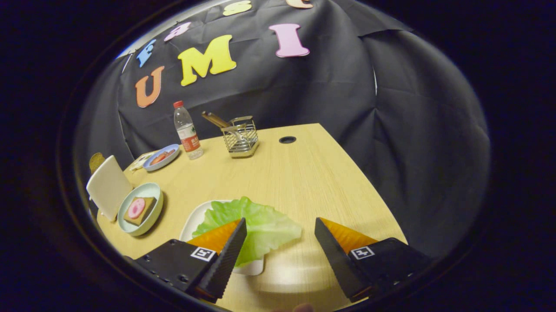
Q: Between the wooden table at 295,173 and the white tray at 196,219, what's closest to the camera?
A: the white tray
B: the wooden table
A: A
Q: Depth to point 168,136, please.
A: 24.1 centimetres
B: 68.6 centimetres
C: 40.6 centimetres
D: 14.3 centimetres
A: B
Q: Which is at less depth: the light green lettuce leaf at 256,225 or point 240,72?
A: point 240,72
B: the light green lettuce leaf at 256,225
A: B
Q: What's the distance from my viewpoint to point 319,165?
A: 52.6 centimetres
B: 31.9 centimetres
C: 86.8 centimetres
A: B
